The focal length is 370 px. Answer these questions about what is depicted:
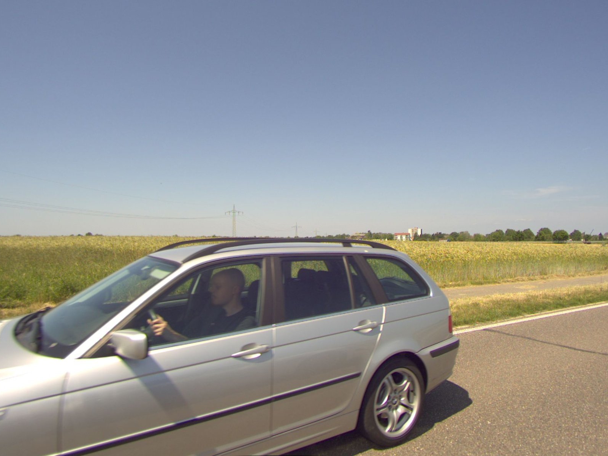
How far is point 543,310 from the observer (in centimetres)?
773

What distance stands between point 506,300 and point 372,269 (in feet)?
5.54

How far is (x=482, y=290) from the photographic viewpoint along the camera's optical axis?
346 cm

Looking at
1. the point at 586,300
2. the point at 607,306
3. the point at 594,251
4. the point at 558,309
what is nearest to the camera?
the point at 558,309

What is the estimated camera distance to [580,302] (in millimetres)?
8735

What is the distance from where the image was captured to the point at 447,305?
3169 millimetres

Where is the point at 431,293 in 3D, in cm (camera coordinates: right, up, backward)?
(103, -50, -303)

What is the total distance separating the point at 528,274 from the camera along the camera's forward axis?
61.2ft

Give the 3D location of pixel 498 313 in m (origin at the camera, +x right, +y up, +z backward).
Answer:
(1.84, -0.77, -3.59)

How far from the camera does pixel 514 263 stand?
65.5 ft

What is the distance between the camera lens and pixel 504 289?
150 inches

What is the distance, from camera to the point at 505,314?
3613 mm

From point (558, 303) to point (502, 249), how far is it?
1214cm

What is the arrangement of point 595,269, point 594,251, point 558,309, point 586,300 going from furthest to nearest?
point 594,251, point 595,269, point 586,300, point 558,309

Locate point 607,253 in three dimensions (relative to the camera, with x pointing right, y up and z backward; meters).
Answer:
(21.15, -1.71, -26.97)

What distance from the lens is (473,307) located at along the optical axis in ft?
10.9

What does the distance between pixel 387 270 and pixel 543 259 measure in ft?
73.9

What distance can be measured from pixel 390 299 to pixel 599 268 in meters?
26.0

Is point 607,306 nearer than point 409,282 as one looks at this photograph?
No

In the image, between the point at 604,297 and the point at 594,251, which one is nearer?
the point at 604,297

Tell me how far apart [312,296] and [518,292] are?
209cm

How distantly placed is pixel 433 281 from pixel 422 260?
0.66 feet

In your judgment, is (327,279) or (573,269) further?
(573,269)
